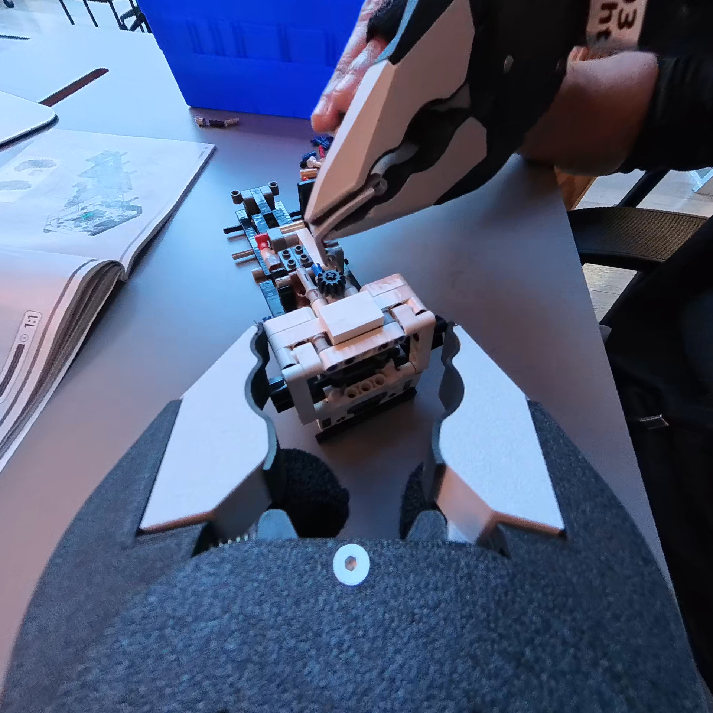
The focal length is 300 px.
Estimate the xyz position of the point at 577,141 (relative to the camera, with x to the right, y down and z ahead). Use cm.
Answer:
(20.6, -20.0, 27.9)

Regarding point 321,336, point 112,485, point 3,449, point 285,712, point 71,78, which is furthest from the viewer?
point 71,78

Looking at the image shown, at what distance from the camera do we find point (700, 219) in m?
0.333

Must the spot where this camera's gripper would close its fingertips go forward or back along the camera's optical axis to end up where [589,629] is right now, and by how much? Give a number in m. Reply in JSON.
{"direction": "back", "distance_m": 0.110}

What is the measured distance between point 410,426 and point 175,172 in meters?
0.322

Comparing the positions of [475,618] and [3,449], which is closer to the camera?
[475,618]

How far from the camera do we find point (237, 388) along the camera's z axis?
0.305 feet

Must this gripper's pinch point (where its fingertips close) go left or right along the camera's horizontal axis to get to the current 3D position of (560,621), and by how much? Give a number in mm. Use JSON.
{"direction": "right", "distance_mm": 30}

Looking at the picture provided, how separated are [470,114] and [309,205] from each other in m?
0.088

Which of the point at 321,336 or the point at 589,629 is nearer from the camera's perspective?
the point at 589,629

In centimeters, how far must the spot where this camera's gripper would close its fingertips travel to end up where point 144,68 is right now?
55.3

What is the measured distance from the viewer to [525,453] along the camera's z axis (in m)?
0.073

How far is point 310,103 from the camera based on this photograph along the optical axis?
34.3cm

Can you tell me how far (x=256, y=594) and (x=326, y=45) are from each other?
425 mm

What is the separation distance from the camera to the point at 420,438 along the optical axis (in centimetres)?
17.0

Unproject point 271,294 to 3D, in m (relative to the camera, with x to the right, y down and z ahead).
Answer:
(-0.048, -0.035, 0.170)

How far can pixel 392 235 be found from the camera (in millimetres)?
258

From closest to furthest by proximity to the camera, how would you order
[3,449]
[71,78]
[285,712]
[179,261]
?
[285,712] → [3,449] → [179,261] → [71,78]

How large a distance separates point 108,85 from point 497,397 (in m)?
0.591

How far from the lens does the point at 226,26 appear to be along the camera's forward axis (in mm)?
292

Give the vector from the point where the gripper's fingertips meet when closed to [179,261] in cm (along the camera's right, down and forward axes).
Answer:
(-13.8, -5.9, 8.0)

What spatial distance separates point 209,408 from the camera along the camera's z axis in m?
0.086

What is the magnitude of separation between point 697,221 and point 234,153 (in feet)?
1.677

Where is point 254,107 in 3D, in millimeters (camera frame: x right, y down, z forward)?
(-122, -295, 355)

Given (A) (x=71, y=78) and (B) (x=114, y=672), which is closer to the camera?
(B) (x=114, y=672)

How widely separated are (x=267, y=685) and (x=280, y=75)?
0.453 meters

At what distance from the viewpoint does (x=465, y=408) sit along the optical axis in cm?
8.7
